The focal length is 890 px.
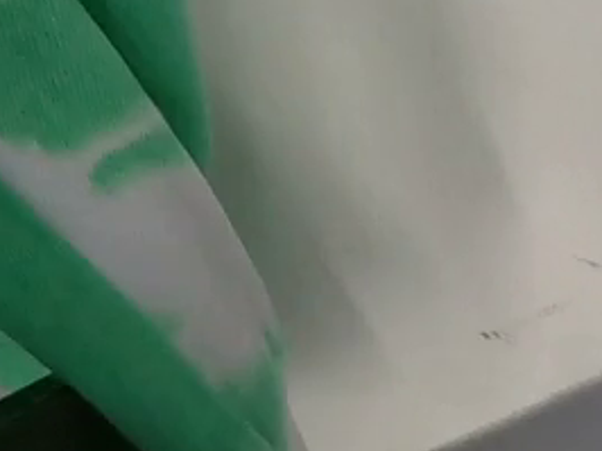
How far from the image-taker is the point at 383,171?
0.183 meters

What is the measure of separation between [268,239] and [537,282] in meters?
0.065

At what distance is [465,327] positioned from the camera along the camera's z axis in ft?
0.698

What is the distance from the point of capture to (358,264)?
0.646 feet

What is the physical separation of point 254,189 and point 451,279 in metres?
0.052

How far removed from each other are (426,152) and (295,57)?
3.4cm

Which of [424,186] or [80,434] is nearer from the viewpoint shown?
[80,434]

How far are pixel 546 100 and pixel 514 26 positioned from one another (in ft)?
0.061

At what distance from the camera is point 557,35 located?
168 millimetres

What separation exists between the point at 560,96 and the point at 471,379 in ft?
0.268

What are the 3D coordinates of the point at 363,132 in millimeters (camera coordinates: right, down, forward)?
(13, -18, 177)

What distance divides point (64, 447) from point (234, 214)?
0.078 meters

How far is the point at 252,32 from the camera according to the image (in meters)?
0.163

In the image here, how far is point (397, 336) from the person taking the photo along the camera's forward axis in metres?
0.212

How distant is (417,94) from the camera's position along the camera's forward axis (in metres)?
0.173

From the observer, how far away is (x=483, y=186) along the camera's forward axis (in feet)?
0.616

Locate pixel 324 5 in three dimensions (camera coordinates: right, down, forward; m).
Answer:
(0.005, -0.039, 0.161)

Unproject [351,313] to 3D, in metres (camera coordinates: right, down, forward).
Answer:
(0.012, 0.020, 0.206)

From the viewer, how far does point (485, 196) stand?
0.189 meters
